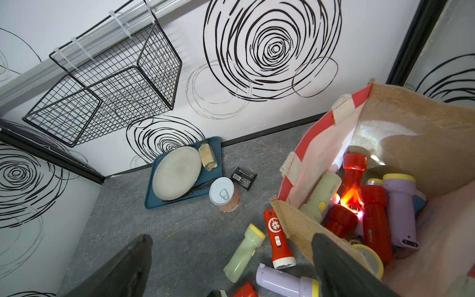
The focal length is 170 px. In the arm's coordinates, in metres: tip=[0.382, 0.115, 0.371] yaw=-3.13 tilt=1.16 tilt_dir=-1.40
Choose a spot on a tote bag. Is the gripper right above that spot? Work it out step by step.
Tote bag: at (411, 115)
Going straight down, the gripper lands at: (287, 276)
Offset right in the picture ≈ 0.228 m
Offset up in the picture ≈ 0.171 m
Picture right, in the arm's axes = (cos(yaw), sin(yaw)) = (cos(-3.13), sin(-3.13)) = (-1.000, -0.012)
Picture up, in the arm's axes = (-sin(yaw), cos(yaw)) = (0.012, -1.000)
Move = offset right × picture right + offset up × picture up = 0.228 × (-1.000, -0.012) + 0.171 × (0.012, -1.000) = (-0.226, -0.174) m
New position = tip + move = (0.382, 0.115) + (-0.226, -0.174) = (0.156, -0.059) m
Distance to move = √((-0.226)² + (-0.174)²) = 0.285 m
Lined up (within 0.02 m)? 0.285 ≥ 0.02, so no
